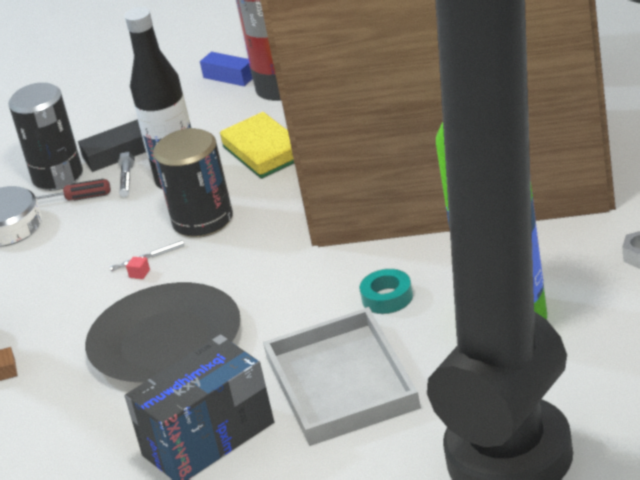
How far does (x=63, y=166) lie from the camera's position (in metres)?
2.39

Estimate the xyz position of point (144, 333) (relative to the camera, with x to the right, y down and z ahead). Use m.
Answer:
(-0.193, 0.103, 2.135)

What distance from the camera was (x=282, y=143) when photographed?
93.11 inches

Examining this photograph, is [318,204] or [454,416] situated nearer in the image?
[454,416]

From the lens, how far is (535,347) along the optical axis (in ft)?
5.88

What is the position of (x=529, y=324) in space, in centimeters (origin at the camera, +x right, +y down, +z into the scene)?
(18.9, 7.6, 175.2)

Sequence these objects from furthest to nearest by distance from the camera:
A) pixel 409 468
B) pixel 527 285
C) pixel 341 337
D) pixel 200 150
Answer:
pixel 200 150 > pixel 341 337 > pixel 409 468 > pixel 527 285

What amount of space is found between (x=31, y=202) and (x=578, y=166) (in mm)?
659

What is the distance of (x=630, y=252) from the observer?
208.4 centimetres

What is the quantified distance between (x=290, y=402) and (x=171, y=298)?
249 mm

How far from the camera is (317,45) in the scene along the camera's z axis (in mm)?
2064

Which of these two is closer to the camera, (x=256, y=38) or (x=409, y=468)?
(x=409, y=468)

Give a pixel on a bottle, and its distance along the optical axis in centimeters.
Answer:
[154,86], 228.3 centimeters

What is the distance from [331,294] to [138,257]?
0.789 feet

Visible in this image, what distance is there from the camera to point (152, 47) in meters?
2.27

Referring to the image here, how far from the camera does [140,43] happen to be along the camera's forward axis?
2263 mm

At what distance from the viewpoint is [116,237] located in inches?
90.71

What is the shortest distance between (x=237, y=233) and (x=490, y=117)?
2.373 feet
